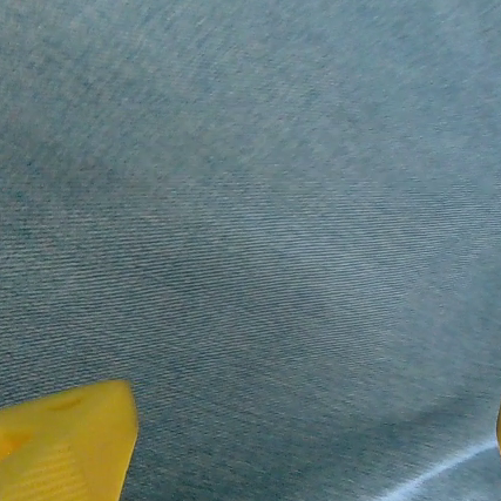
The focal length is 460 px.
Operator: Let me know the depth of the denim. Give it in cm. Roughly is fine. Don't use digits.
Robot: Sixteen centimetres.
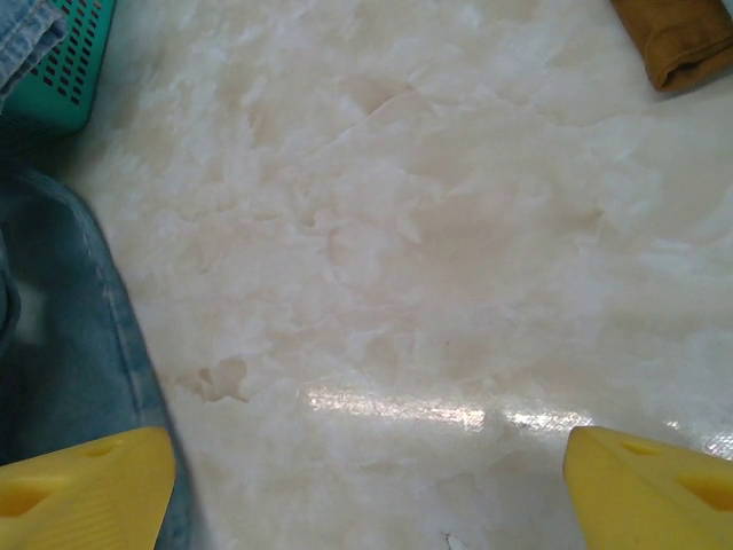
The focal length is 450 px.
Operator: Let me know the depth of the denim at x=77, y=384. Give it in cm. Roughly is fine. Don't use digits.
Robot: Thirty-two centimetres.
